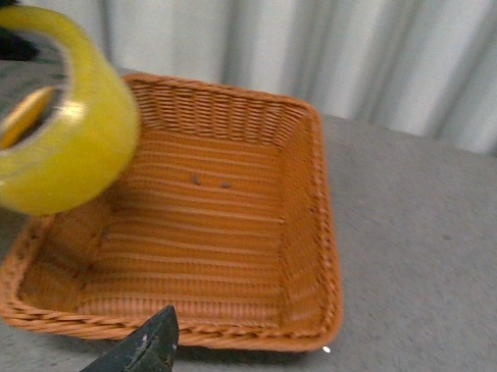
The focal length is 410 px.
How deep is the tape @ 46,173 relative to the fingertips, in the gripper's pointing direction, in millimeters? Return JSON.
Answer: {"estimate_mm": 120}
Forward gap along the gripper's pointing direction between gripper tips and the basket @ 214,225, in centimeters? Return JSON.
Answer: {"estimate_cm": 28.1}
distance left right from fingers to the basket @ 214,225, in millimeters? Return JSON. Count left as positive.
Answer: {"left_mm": 100}
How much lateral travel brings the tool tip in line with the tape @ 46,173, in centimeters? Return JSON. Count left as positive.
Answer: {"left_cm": 14.4}
